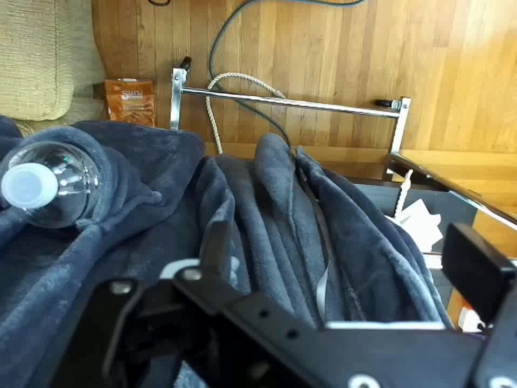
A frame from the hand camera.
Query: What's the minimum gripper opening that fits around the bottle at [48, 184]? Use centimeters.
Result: approx. 7 cm
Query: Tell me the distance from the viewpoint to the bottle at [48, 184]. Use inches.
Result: approx. 10 in
